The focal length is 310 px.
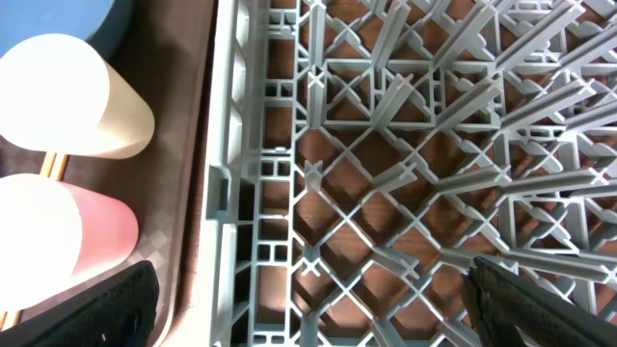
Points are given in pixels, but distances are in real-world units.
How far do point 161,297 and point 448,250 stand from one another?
0.760ft

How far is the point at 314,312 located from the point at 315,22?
219 millimetres

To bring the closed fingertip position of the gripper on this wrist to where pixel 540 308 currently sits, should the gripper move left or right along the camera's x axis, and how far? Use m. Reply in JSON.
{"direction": "right", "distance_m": 0.051}

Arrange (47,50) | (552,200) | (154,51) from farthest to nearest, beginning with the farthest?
(154,51), (552,200), (47,50)

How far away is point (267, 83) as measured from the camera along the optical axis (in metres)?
0.266

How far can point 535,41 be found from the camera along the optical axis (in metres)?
0.224

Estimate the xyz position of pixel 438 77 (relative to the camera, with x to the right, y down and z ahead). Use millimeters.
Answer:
(113, -81, 266)

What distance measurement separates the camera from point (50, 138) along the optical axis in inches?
7.43

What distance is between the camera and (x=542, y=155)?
24.8 cm

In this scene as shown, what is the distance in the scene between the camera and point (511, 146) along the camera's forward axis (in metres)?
0.262

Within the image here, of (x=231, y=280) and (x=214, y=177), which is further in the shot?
(x=231, y=280)

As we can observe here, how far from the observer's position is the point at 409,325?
0.811 feet

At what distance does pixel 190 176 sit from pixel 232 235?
3.68 inches

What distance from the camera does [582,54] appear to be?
0.799 ft

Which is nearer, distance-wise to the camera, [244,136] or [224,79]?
[224,79]

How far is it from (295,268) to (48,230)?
161mm

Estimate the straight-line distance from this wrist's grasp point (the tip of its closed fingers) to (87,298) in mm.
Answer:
55

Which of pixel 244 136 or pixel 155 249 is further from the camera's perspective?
pixel 155 249

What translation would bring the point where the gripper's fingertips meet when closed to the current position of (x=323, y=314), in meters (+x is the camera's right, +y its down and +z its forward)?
(0.014, 0.079, 0.155)

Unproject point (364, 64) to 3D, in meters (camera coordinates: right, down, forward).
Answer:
(0.051, -0.092, 0.266)

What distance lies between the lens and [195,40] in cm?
28.5

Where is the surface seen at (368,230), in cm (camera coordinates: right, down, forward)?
(5.3, 4.9, 26.1)

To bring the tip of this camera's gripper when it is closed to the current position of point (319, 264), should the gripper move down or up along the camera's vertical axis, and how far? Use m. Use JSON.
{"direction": "down", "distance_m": 0.037}

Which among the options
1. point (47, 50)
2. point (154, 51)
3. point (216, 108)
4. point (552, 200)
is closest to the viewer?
point (216, 108)

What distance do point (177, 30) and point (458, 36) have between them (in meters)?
0.239

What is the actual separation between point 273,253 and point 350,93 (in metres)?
0.142

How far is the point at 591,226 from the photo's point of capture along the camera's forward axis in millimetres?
252
